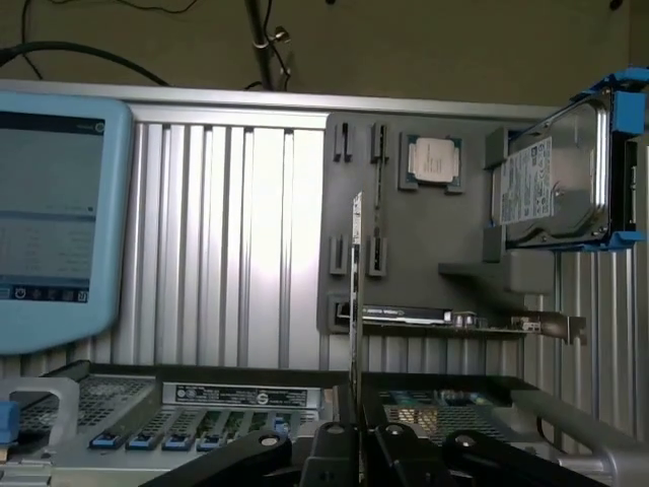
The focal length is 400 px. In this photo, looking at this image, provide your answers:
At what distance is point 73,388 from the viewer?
24.5 cm

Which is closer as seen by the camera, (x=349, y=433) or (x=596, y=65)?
(x=349, y=433)

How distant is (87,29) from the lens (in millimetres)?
1234

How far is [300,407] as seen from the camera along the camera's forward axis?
0.367 m

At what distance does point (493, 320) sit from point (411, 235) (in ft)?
0.365

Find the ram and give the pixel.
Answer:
[358,284]

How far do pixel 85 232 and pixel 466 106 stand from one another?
38.7 cm

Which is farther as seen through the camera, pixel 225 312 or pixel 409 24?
pixel 409 24

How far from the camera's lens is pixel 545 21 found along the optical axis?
4.454 ft

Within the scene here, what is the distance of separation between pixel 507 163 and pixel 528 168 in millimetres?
35

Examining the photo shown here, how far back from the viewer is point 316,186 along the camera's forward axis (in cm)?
39.6

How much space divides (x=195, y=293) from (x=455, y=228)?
263 mm

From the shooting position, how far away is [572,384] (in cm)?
40.5

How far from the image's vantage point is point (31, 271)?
343 mm

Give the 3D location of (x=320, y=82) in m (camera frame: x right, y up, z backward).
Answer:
(-0.009, 0.533, -1.281)

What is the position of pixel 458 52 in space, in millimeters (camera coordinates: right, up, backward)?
(452, 656, -1325)

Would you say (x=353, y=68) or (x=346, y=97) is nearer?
(x=346, y=97)

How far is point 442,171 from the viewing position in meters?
0.384
